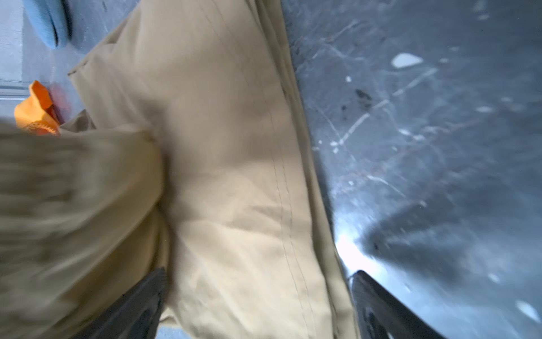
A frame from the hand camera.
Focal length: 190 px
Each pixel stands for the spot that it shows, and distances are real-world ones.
the spot at pixel x=183, y=19 to the spot at pixel x=399, y=63 straight line:
11.5 cm.
nearest pick (the spot at pixel x=236, y=312, the spot at pixel x=351, y=155):
The spot at pixel x=351, y=155.
3D dist the spot at pixel x=228, y=193 to the spot at pixel x=351, y=155:
7.8 cm.
deeper object, the spot at pixel x=399, y=63 vs the spot at pixel x=245, y=148:
The spot at pixel x=245, y=148.
depth reading for the spot at pixel x=228, y=193:
12.8 cm.
